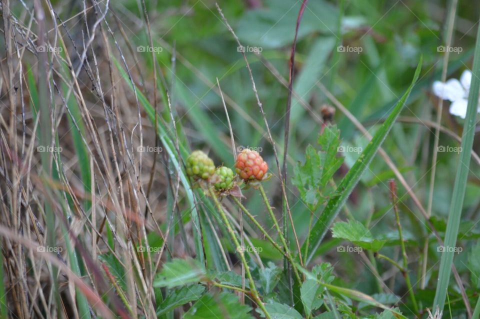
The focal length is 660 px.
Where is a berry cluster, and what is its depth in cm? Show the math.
Position in the image: (224, 173)
Edge pixels: (186, 170), (267, 168)
Apparent size = sqrt((267 - 186)**2 + (170 - 168)**2) = 81 px
Physical size ~ 3.2 cm
Distance = focal length * physical size / apparent size = 660 * 3.2 / 81 = 26.1 cm
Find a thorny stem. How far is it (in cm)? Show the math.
Position in the image: (402, 245)
Edge pixels: (390, 179), (416, 312)
Apparent size = sqrt((416 - 390)**2 + (312 - 179)**2) = 136 px
Physical size ~ 6.3 cm
Distance = focal length * physical size / apparent size = 660 * 6.3 / 136 = 30.6 cm
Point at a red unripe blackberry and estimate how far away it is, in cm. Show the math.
Position in the image: (250, 165)
Edge pixels: (238, 155), (264, 175)
Apparent size = sqrt((264 - 238)**2 + (175 - 155)**2) = 33 px
Physical size ~ 1.3 cm
Distance = focal length * physical size / apparent size = 660 * 1.3 / 33 = 26.0 cm
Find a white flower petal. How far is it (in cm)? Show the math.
Position in the image: (449, 90)
Edge pixels: (432, 87), (464, 92)
Apparent size = sqrt((464 - 432)**2 + (92 - 87)**2) = 32 px
Physical size ~ 1.8 cm
Distance = focal length * physical size / apparent size = 660 * 1.8 / 32 = 37.1 cm
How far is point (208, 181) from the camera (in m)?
0.256
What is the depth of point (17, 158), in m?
0.312
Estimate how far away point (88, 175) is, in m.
0.321
